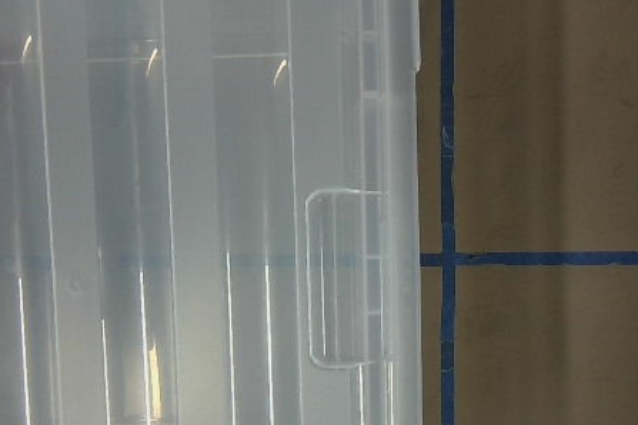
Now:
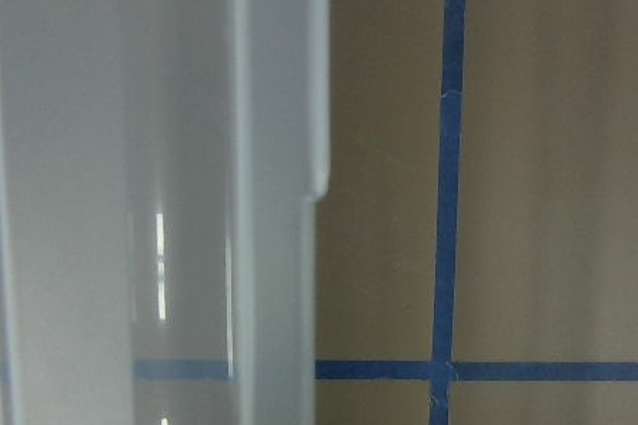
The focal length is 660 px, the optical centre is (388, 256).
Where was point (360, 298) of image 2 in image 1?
out of view
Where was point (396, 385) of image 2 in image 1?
out of view
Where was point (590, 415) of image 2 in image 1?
out of view
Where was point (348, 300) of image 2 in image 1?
out of view
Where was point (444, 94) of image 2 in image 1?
out of view
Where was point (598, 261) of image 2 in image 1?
out of view
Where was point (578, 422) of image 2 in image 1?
out of view
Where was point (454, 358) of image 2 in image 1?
out of view
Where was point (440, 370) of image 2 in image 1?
out of view
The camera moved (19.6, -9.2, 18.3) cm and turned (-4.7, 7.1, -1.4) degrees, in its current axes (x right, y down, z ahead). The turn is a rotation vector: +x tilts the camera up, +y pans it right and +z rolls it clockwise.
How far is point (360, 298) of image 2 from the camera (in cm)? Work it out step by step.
Same point in image 1: out of view, so can't triangulate
Depth by eye ≈ 32.6 cm
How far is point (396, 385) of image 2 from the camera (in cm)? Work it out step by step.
Same point in image 1: out of view, so can't triangulate
Depth by eye ≈ 33.4 cm
